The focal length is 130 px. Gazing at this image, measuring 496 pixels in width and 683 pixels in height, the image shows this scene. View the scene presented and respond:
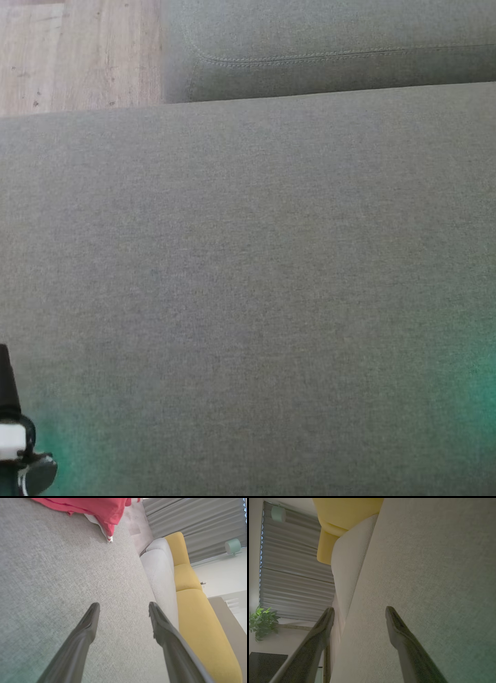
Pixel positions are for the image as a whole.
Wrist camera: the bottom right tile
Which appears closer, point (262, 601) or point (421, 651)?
point (421, 651)

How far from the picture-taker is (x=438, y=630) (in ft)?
0.410

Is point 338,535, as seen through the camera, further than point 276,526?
No

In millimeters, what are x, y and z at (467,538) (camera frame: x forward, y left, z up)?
(122, -83, 46)

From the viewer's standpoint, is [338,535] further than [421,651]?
Yes

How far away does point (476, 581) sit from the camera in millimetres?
108

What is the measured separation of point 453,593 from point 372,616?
0.146 metres

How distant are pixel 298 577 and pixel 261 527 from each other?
54.95 inches

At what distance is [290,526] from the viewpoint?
3015 millimetres

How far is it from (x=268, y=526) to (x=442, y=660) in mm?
4110

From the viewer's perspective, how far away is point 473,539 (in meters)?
0.117

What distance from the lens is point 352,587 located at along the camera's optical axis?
606 millimetres

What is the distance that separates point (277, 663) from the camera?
7.065 feet

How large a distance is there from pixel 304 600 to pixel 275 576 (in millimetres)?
993

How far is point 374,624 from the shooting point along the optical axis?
224mm

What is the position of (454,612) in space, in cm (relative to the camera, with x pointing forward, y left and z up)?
(11.7, -7.1, -2.0)

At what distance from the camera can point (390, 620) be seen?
0.303 ft

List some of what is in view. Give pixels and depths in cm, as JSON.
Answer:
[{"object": "leafy potted plant", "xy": [261, 622], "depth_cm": 260.6}]
